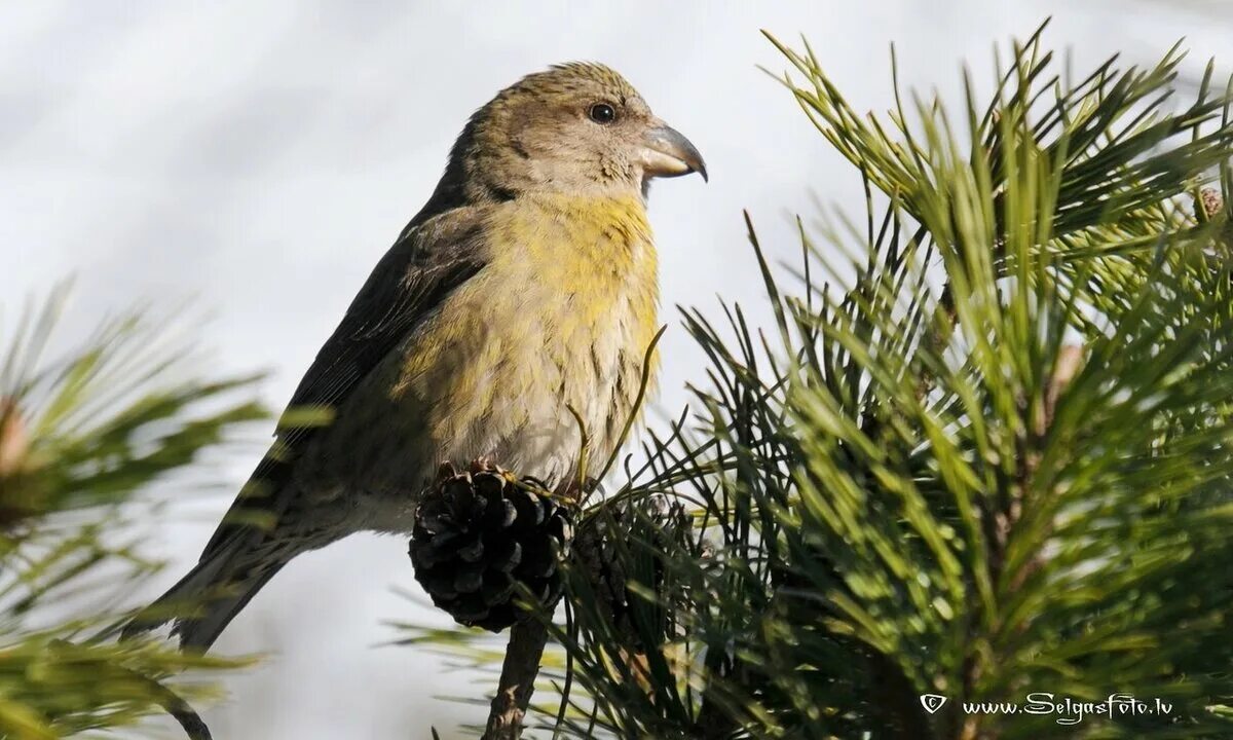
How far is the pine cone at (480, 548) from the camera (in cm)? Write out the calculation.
Edges: (492, 466), (493, 632)
Real size: about 3.2 cm
Size in pixels = sqrt((493 - 492)^2 + (632 - 466)^2) = 166 px
Focal length: about 19900 px
Distance = focal length * real size / size in pixels = 19900 * 3.2 / 166 = 383.6 cm
